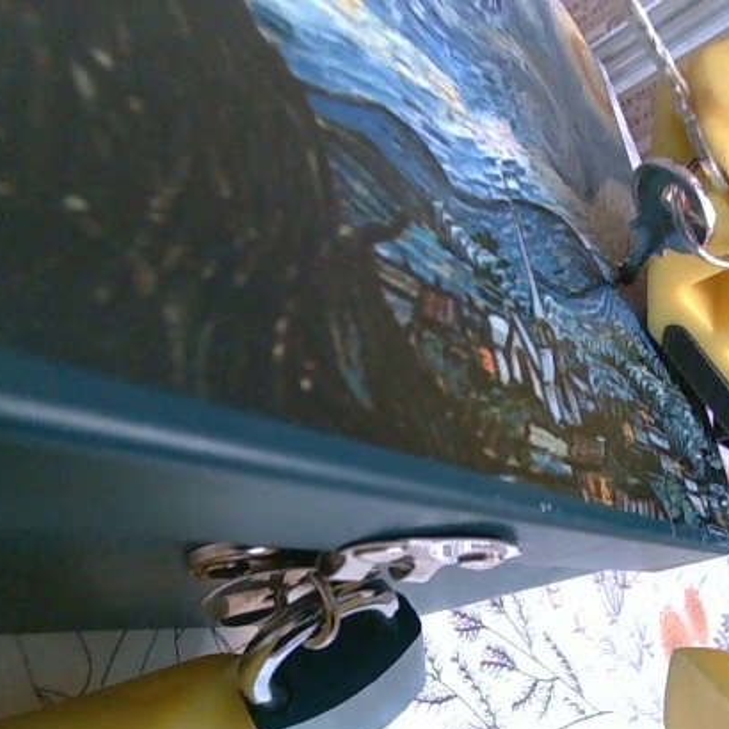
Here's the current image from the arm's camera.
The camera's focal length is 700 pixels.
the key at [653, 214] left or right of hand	right
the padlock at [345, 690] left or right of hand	left
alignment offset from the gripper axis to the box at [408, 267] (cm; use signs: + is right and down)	-1, -6
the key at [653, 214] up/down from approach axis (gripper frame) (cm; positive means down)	-6
